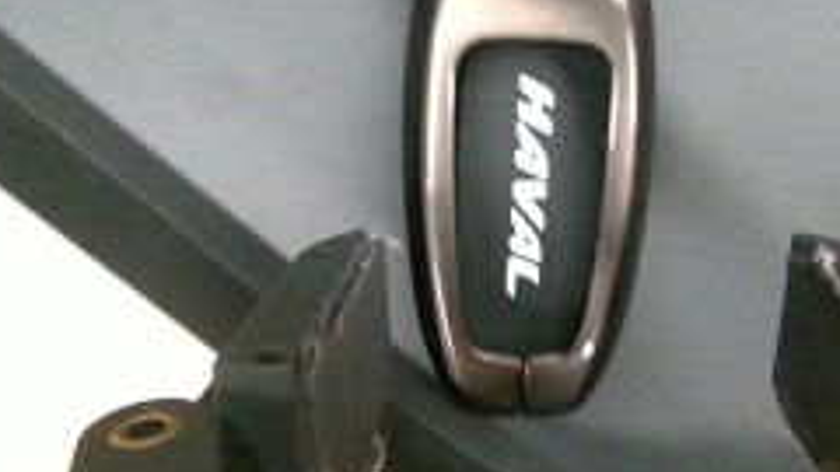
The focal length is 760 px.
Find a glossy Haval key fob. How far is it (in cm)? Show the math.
Location: (533, 33)
Edge pixels: (407, 152), (645, 152)
Apparent size = 645 - 407 = 238 px
True size: about 3.9 cm
Distance = focal length * true size / apparent size = 760 * 3.9 / 238 = 12.5 cm
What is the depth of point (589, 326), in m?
0.132
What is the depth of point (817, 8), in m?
0.142
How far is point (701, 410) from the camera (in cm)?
15.5
